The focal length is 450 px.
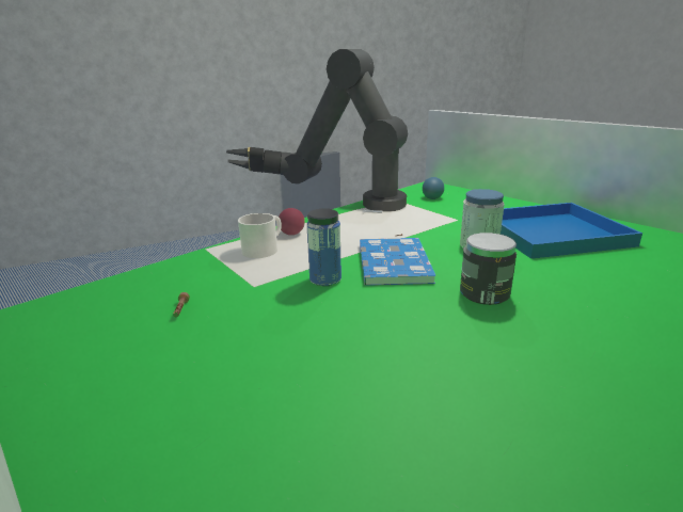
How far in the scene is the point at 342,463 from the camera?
48.6cm

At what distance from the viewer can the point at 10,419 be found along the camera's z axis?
1.825ft

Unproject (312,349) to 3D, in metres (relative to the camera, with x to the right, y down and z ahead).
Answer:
(-0.044, 0.140, 0.678)

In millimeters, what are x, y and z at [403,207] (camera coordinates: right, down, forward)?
(178, -138, 1288)

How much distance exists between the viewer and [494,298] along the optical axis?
2.544 feet

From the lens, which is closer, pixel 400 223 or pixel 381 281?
pixel 381 281

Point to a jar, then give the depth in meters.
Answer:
(323, 246), 0.823 meters

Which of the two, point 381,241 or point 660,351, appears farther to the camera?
point 381,241

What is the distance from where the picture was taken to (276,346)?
0.69 metres

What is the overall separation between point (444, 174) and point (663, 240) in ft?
2.19

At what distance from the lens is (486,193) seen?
97.4 centimetres

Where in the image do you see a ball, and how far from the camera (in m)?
[291,221], 1.075 m

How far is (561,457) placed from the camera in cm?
48.8

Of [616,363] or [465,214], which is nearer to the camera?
[616,363]

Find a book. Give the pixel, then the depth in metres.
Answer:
(395, 261), 0.918 metres

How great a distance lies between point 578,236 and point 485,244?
43.6 centimetres

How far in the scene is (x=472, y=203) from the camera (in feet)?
3.15

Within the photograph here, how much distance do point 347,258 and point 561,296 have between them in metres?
0.42

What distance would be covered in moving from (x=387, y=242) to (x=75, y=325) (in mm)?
623

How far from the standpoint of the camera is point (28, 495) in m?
0.46

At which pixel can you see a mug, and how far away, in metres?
[258, 235], 0.970 metres
